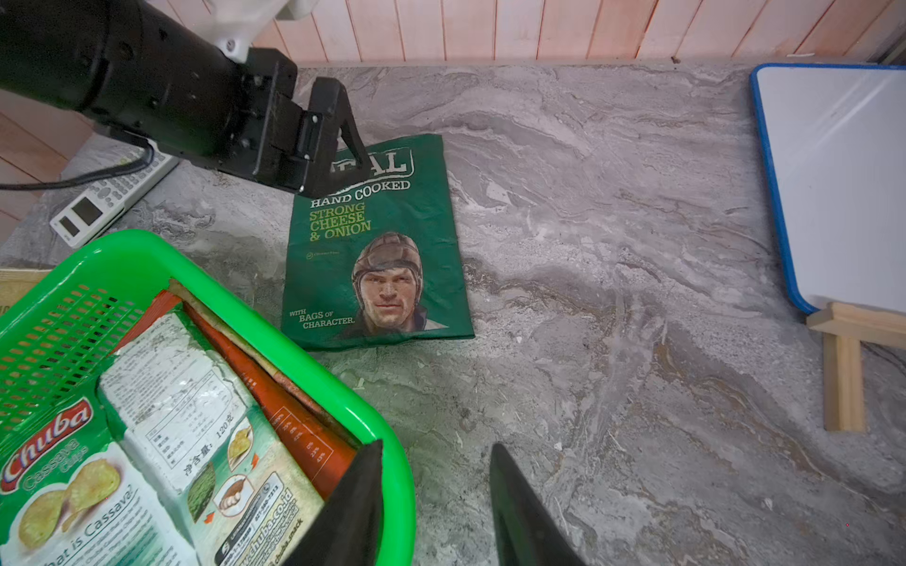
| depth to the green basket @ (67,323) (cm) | 29.2 |
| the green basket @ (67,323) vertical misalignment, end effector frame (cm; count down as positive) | 7.7 |
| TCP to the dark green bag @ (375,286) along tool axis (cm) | 22.3 |
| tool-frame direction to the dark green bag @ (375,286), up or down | down |
